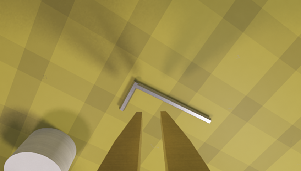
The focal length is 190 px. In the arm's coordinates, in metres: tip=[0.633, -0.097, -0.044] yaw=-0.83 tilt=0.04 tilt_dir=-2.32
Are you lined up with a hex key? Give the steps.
Hex key: pixel (160, 97)
Where the gripper would land: (150, 96)
Offset right in the image ≈ 0.008 m
Offset up in the image ≈ 0.001 m
Image right, in the arm's axes = (cos(yaw), sin(yaw)) = (cos(-0.83), sin(-0.83)) = (0.675, -0.738)
Image up, in the arm's axes = (-sin(yaw), cos(yaw)) = (0.738, 0.675)
Move = offset right · image right + offset up · image up = 0.008 · (0.675, -0.738) + 0.001 · (0.738, 0.675) = (0.006, -0.005) m
Goal = tip + move = (0.633, -0.097) + (0.006, -0.005) = (0.639, -0.102) m
Distance to move = √(0.006² + (-0.005)²) = 0.008 m
Lined up (within 0.02 m)? 0.008 < 0.02, so yes
